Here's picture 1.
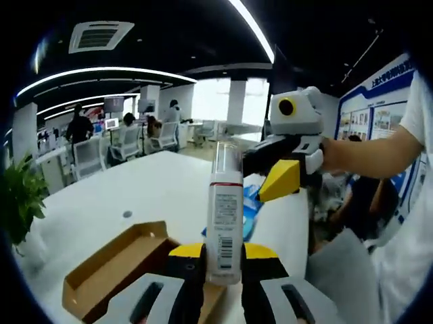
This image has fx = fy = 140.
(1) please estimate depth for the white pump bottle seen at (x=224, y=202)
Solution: It's 10.8 cm away.
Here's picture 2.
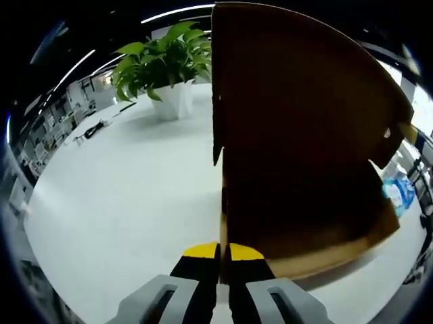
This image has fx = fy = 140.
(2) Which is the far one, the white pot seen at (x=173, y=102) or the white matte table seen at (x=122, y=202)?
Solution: The white pot is the more distant one.
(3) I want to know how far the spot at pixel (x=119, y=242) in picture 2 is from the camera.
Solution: Looks like 18.0 cm.
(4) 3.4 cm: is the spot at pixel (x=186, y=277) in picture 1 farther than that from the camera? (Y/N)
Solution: Y.
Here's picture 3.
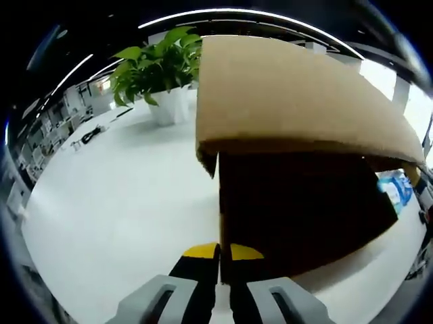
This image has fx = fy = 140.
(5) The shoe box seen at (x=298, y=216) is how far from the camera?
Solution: The depth is 20.2 cm.
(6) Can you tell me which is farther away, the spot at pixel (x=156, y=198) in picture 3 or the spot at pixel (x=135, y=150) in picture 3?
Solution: The spot at pixel (x=135, y=150) in picture 3 is farther.
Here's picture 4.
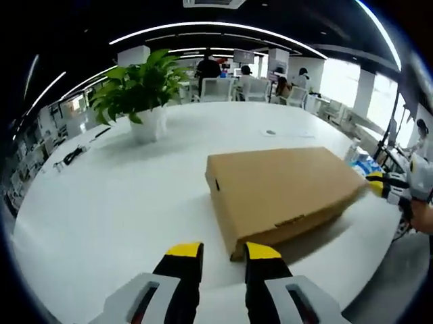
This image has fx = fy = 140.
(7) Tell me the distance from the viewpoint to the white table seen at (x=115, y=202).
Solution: Close to 26.1 cm.
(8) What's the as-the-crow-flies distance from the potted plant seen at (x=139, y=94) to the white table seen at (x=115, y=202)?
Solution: 31.7 cm or so.
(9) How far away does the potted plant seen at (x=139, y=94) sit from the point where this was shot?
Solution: Approximately 32.4 cm.
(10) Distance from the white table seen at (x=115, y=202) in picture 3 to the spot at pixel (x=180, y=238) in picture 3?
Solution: Approximately 16.8 cm.
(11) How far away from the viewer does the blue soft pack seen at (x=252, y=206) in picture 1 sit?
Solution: Depth: 50.7 cm.
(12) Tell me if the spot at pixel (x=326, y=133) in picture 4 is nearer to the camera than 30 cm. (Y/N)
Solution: N.
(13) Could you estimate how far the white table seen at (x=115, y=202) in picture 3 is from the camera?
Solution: It's 23.3 cm away.
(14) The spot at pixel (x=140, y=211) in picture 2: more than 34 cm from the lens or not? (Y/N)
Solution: N.
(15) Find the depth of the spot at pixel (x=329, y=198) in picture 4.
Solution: Around 17.7 cm.
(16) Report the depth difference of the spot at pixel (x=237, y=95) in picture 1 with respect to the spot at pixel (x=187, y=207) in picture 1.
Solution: 371.3 cm behind.
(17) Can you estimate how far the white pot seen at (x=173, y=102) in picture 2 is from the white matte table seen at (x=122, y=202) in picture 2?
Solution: They're about 33.0 cm apart.
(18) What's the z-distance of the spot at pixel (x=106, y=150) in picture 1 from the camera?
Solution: The camera is 207.0 cm from the spot at pixel (x=106, y=150) in picture 1.
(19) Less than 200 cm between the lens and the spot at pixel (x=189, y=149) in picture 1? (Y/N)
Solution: N.
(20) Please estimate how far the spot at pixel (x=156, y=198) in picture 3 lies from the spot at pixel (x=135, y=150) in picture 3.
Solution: About 21.0 cm.
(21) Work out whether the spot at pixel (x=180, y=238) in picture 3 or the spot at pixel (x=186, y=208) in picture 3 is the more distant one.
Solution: The spot at pixel (x=186, y=208) in picture 3 is farther.
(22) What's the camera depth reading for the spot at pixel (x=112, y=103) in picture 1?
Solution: Roughly 197.4 cm.
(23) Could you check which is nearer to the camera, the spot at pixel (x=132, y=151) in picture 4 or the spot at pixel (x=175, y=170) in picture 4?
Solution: Going with the spot at pixel (x=175, y=170) in picture 4.
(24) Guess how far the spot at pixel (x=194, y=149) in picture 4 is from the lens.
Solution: The depth is 43.1 cm.
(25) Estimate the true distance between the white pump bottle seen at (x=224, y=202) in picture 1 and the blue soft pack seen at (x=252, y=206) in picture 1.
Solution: That's roughly 42.2 cm.
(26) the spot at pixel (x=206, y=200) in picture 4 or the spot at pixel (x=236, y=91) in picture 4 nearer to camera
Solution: Looks like the spot at pixel (x=206, y=200) in picture 4.
